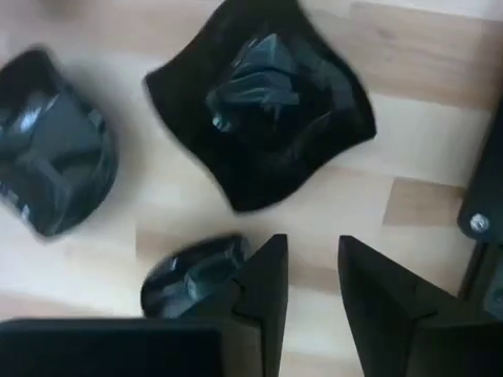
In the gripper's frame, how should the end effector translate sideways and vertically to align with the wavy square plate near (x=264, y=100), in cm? left by 1.8 cm and up by 3.9 cm
